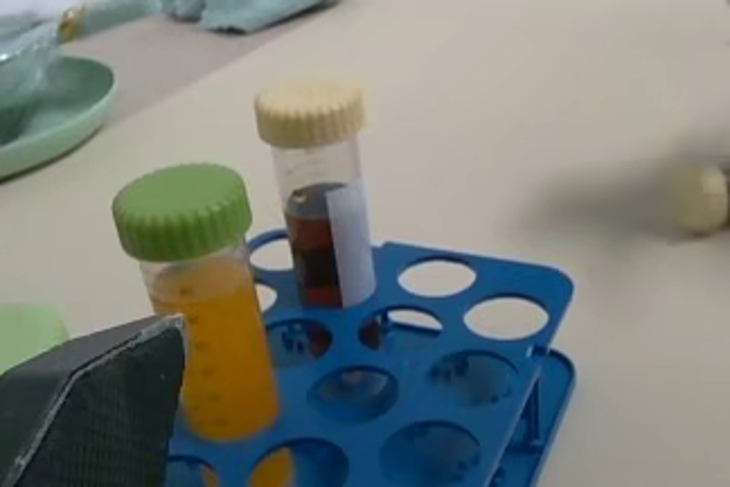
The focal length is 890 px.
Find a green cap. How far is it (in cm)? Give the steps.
Location: (185, 210)
Endpoints: (117, 229), (246, 196)
Apparent size = sqrt((246 - 117)^2 + (229 - 196)^2) = 133 px
True size ≈ 3.2 cm
Depth = focal length * true size / apparent size = 890 * 3.2 / 133 = 21.4 cm
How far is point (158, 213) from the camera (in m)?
0.214
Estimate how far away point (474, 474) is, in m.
0.232
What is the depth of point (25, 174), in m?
0.548
